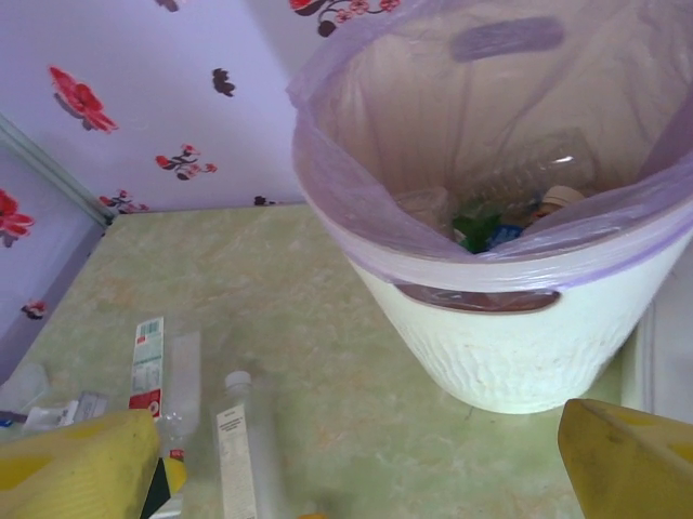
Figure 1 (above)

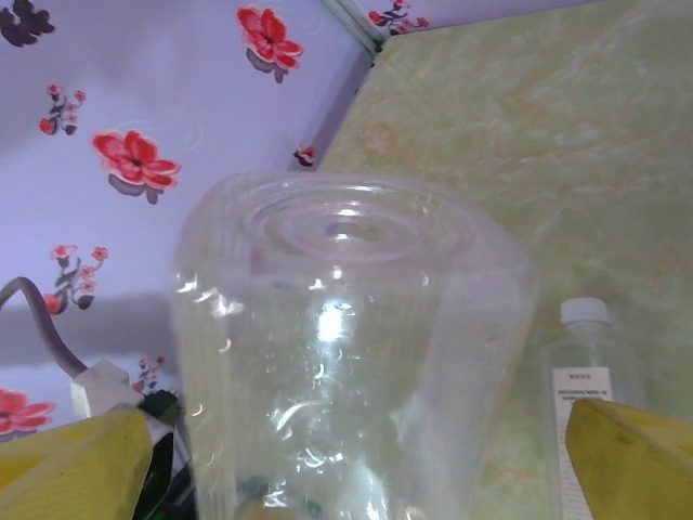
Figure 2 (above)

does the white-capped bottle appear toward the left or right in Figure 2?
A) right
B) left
A
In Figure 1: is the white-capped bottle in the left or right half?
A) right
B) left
B
